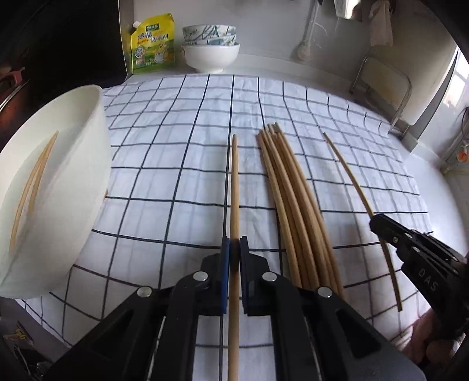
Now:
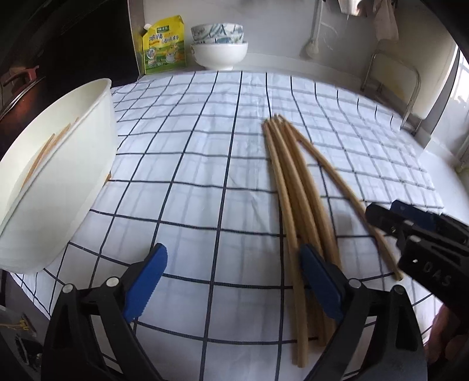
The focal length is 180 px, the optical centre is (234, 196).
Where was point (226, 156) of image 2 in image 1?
[224, 172]
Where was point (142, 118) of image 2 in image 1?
[134, 126]
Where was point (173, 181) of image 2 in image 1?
[175, 199]
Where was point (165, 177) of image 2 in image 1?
[165, 195]
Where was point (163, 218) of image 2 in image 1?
[169, 239]
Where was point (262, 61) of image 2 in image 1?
[253, 62]
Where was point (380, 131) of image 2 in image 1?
[368, 138]
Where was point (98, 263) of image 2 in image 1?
[108, 285]
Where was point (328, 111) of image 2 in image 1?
[319, 118]
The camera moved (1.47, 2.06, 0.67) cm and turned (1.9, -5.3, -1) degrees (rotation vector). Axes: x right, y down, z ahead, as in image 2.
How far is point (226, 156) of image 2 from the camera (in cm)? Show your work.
Match in image 1: (224, 172)
Lens distortion: small
With the camera's turn undone = (224, 172) rotated by (-1.9, 5.3, 1) degrees = (241, 178)
Parallax in y = 178 - 156 = 22 px
Pixels from centre = 178 - 196 = -18 px
Depth = (focal length · move down - pixels from centre · move ahead) / parallax = (180 · 2.06 - (-18) · 0.67) / 22 = (370.8 - (-12.06)) / 22 = 382.86 / 22 = 17.4 cm
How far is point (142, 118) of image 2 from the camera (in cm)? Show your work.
Match in image 1: (134, 126)
Lens distortion: too large to triangulate
Depth ≈ 22.1 cm
